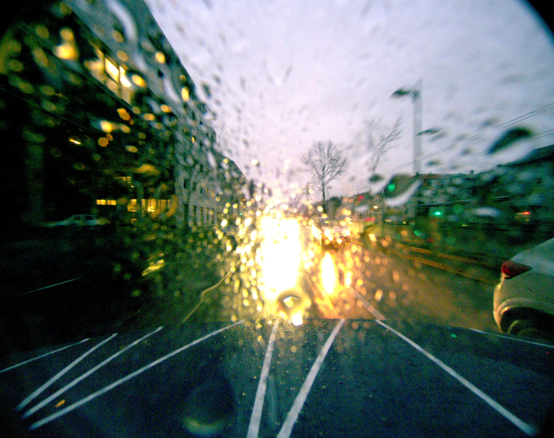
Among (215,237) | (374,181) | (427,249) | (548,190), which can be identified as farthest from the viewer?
(548,190)

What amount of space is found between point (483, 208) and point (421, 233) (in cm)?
1551

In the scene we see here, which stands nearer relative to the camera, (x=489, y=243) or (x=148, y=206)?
(x=489, y=243)

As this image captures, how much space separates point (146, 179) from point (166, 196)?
3.53 m

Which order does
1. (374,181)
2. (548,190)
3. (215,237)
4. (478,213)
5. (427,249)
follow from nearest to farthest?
(427,249) < (215,237) < (374,181) < (478,213) < (548,190)

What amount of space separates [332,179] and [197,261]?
2088 cm

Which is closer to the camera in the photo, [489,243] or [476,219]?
[489,243]

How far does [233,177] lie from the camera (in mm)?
25444

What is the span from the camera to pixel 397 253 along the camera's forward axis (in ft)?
25.2

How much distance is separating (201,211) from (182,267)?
1024 inches

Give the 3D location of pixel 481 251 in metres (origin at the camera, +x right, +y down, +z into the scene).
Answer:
(2.39, 0.36, 2.29)

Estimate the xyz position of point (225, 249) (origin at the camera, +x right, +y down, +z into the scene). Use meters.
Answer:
(-2.99, 1.63, 11.15)

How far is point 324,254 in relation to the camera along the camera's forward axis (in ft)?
37.7

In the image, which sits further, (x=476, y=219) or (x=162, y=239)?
(x=476, y=219)

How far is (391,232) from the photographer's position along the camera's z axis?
9.19 metres

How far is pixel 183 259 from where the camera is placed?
7905mm

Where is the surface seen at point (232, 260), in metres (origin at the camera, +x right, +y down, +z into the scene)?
(-1.90, 1.64, 8.06)

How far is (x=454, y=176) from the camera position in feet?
187

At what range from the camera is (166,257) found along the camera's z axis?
25.2ft

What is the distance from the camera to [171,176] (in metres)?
25.8

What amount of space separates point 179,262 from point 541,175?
2253 inches

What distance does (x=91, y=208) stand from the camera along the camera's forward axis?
61.1 ft

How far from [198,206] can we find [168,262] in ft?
79.2
